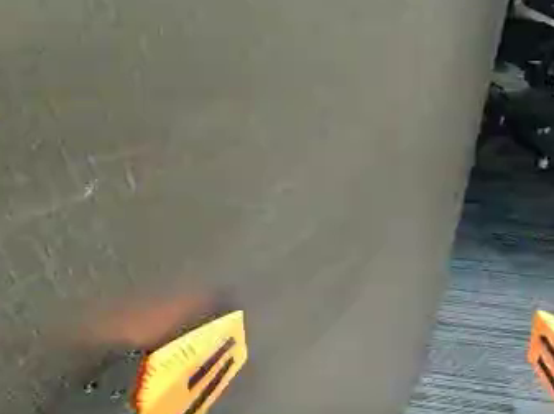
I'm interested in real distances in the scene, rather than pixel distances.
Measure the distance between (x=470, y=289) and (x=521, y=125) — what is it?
1.234 m

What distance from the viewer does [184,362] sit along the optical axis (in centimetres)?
15.5

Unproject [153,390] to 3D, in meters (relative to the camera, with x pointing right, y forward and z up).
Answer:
(-0.039, 0.136, -0.060)

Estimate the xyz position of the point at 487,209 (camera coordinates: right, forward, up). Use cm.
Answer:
(86.4, 148.5, -0.4)

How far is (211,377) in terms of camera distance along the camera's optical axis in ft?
0.582

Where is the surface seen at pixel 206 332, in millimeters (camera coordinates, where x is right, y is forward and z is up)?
(-28, 172, -53)

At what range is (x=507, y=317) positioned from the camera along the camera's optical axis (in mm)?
1072

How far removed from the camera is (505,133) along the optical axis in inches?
75.70

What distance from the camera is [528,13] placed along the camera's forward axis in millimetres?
1604

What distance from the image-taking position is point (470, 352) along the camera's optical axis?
1.005 m

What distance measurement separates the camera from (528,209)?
4.757 feet

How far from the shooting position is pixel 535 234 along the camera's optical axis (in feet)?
4.371

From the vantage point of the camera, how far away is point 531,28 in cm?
151.8
